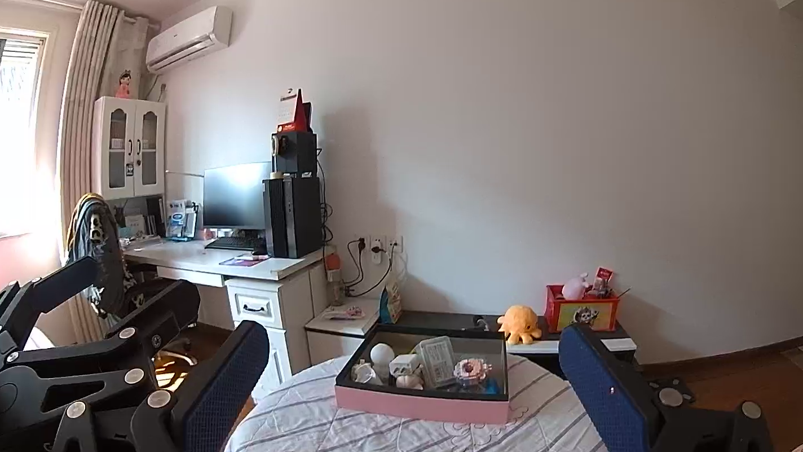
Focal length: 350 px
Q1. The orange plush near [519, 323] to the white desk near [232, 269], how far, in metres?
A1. 1.262

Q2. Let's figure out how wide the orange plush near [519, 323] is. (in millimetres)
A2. 172

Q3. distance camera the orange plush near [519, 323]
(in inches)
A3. 54.0

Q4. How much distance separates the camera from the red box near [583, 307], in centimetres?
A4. 138.6

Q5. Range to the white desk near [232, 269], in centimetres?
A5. 138.3

